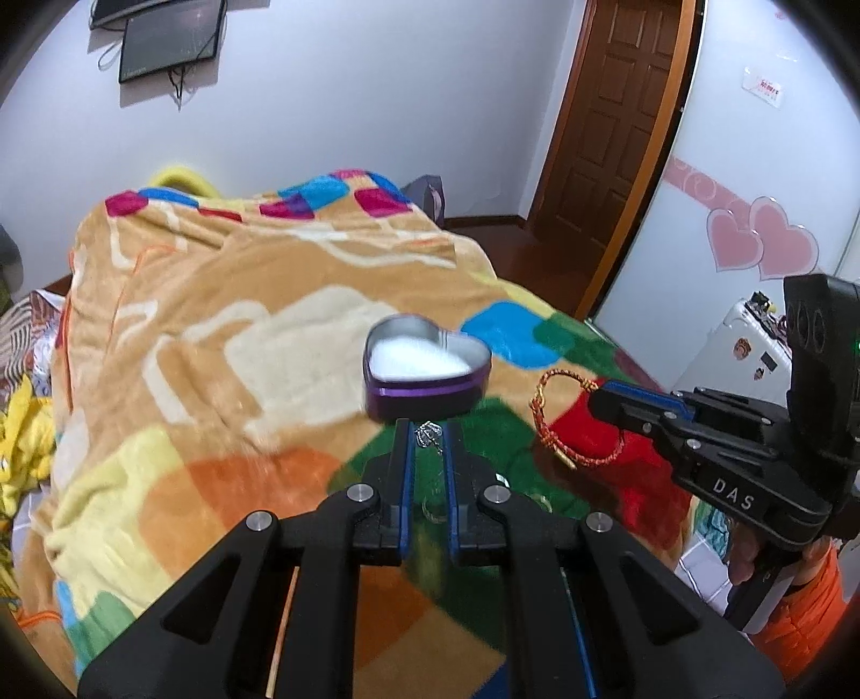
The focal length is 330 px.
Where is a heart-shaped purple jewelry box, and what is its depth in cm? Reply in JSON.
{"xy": [416, 399], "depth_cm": 21.9}
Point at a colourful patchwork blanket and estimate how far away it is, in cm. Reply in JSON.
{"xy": [210, 386], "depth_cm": 22.2}
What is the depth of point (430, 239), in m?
0.584
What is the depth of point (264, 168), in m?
1.103
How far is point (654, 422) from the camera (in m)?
0.129
